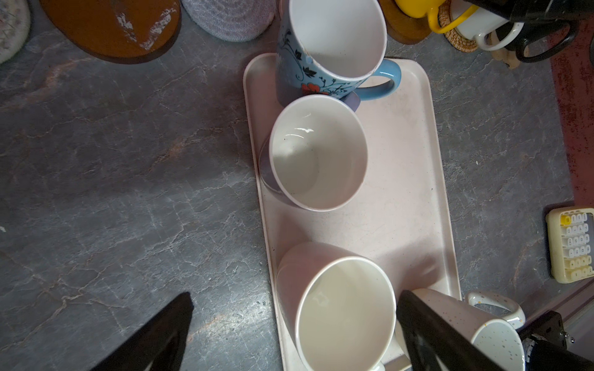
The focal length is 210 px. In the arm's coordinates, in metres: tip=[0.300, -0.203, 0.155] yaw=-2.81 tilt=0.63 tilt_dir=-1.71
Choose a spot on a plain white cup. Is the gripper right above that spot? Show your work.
Plain white cup: at (326, 333)
Spot straight below the gripper: (254, 244)
Gap right in the image ≈ 0.057 m
Gap up in the image ≈ -0.067 m
Image right, in the arm's axes = (cos(yaw), sin(yaw)) = (cos(-2.81), sin(-2.81)) = (-0.946, -0.326)
Image up, in the arm's axes = (-sin(yaw), cos(yaw)) = (0.326, -0.946)
Move = gap right × image right + gap up × image up = 0.057 × (-0.946, -0.326) + (-0.067) × (0.326, -0.946) = (-0.076, 0.045) m
Goal = tip + move = (0.300, -0.203) + (-0.076, 0.045) = (0.224, -0.158) m
Distance to move = √((-0.076)² + 0.045²) = 0.088 m
Lined up (within 0.02 m)? 0.088 ≥ 0.02, so no
